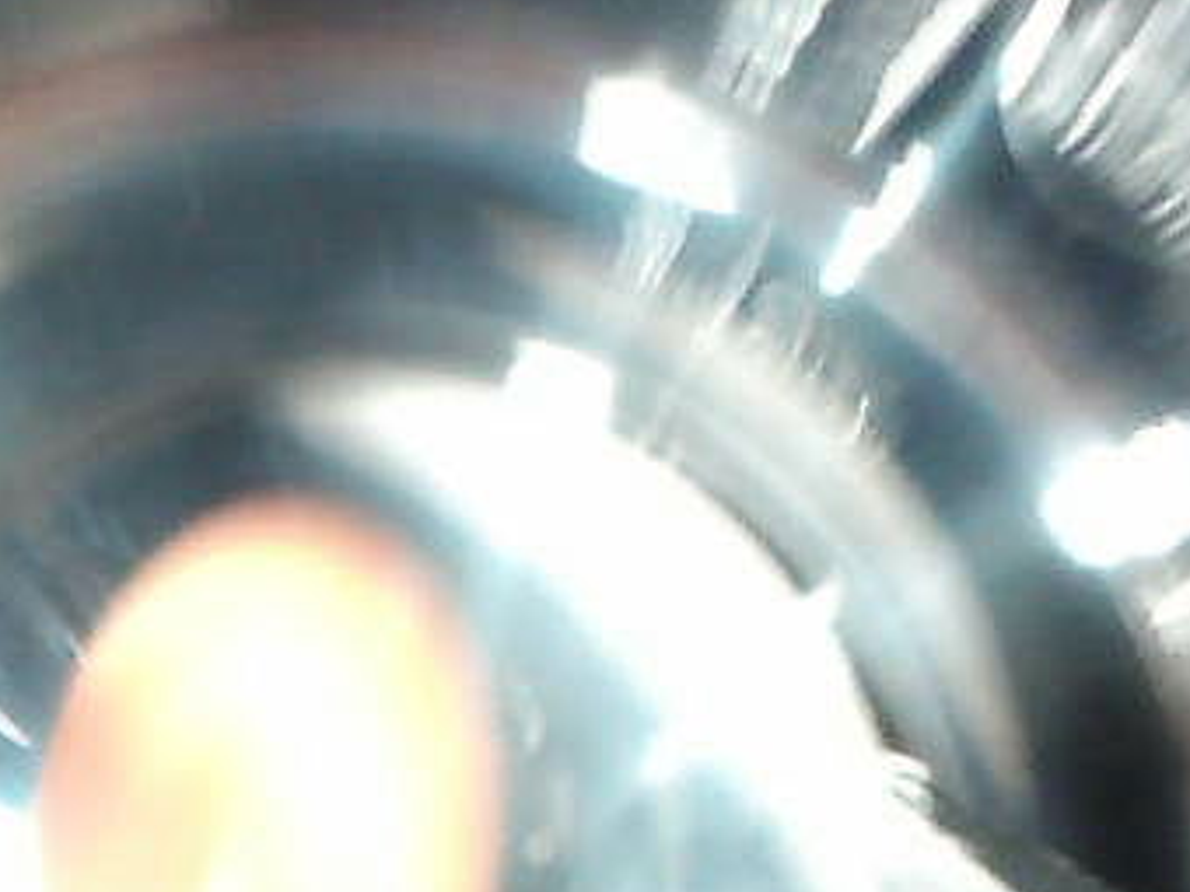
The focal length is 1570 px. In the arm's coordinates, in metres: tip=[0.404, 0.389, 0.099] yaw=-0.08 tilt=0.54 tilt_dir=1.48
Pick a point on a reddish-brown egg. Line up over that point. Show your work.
Reddish-brown egg: pixel (278, 844)
Where the gripper would land: (404, 789)
Error right in the picture ≈ -0.011 m
Error up in the picture ≈ -0.005 m
Picture right, in the arm's axes = (cos(yaw), sin(yaw)) = (cos(-0.08), sin(-0.08)) = (0.997, -0.080)
Picture up, in the arm's axes = (-sin(yaw), cos(yaw)) = (0.080, 0.997)
Move = error right · picture right + error up · picture up = -0.011 · (0.997, -0.080) + (-0.005) · (0.080, 0.997) = (-0.011, -0.004) m
New position = tip + move = (0.404, 0.389) + (-0.011, -0.004) = (0.393, 0.385) m
Distance to move = √((-0.011)² + (-0.004)²) = 0.012 m
Lined up to begin with (within 0.02 m)? 0.012 < 0.02, so yes
